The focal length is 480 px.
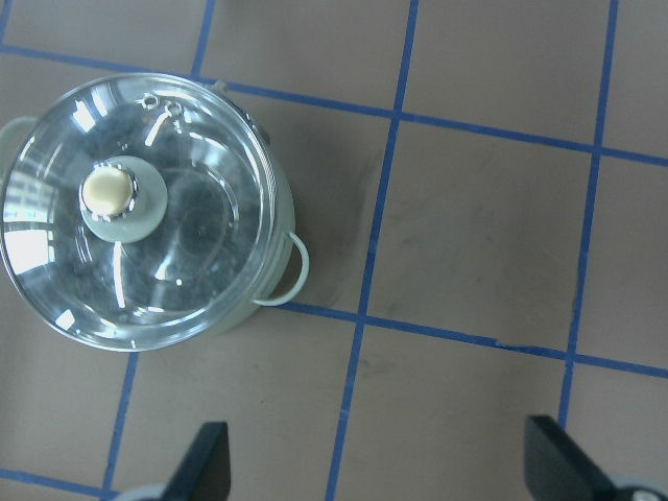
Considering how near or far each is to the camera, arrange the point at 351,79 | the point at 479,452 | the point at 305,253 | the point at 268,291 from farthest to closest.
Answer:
the point at 351,79, the point at 479,452, the point at 268,291, the point at 305,253

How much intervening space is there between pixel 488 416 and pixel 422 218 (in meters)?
0.233

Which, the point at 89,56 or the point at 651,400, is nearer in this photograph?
the point at 651,400

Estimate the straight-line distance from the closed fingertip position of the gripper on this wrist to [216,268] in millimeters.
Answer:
359

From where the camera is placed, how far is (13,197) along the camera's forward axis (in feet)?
1.389

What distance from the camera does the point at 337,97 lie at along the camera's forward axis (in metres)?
0.564

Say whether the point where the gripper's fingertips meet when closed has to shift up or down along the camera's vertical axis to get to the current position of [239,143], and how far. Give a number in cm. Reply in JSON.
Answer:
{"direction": "up", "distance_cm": 15.3}

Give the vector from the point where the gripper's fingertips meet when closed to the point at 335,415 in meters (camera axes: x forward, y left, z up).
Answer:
(0.376, 0.016, -0.127)

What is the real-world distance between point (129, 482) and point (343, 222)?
0.374 meters

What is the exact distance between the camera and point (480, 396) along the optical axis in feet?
1.758

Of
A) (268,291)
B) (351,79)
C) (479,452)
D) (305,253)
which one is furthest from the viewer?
(351,79)

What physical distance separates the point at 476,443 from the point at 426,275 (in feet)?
0.632

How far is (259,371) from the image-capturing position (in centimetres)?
54.0

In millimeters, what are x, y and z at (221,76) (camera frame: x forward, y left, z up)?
(567, 139, 201)

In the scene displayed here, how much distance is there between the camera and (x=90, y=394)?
540mm

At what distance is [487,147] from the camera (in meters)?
0.558

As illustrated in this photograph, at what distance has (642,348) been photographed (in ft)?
1.767

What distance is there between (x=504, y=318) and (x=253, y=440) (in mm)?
312

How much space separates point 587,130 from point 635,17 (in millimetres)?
153

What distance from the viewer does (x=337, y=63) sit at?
1.861ft

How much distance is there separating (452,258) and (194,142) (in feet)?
0.997

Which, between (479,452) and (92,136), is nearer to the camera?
(92,136)

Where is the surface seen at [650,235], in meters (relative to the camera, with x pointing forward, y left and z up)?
(0.549, -0.354, 0.014)

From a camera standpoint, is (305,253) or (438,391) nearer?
(305,253)

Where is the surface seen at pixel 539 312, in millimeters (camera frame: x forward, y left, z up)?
(543, -224, -74)

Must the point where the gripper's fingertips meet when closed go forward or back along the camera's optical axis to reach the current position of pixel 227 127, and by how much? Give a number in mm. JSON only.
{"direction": "forward", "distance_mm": 276}

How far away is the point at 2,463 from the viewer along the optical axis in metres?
0.534
